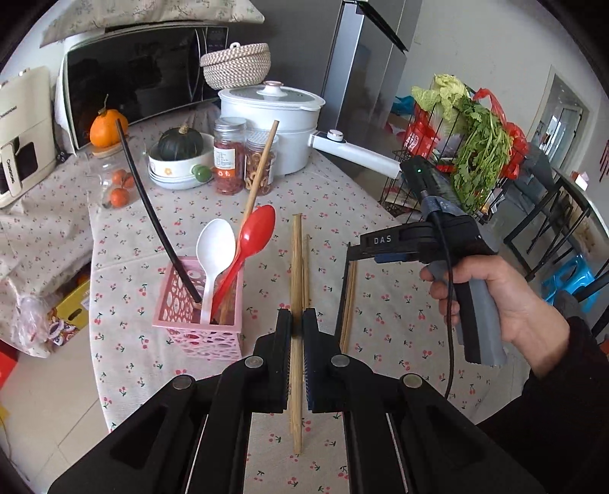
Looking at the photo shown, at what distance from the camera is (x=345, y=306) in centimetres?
32.2

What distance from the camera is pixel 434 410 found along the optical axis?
0.155 ft

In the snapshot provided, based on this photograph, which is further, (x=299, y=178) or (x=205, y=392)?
(x=299, y=178)

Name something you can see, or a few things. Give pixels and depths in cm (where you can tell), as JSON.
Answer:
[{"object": "white spoon", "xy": [215, 243], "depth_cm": 20.1}, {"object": "pink holder", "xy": [198, 334], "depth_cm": 18.8}, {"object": "wooden chopstick", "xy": [296, 274]}, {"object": "red spoon", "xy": [257, 232], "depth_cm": 19.4}]

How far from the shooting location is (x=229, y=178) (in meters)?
0.42

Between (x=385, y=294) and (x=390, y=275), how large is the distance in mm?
44

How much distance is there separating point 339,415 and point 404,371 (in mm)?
107

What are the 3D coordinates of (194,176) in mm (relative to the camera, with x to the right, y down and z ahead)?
(-202, -157, 407)

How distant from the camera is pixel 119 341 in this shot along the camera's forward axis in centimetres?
22.4

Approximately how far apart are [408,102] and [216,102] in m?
2.46

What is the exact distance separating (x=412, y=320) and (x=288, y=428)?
237 millimetres

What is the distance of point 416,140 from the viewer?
0.49 meters

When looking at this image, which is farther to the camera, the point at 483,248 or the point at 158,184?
the point at 158,184

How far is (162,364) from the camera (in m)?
0.22

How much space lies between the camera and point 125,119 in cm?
29.6

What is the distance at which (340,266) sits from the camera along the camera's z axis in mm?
377

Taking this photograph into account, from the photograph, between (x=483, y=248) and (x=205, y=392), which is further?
(x=483, y=248)

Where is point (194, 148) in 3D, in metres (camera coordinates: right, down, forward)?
(-0.210, -0.221, 0.407)
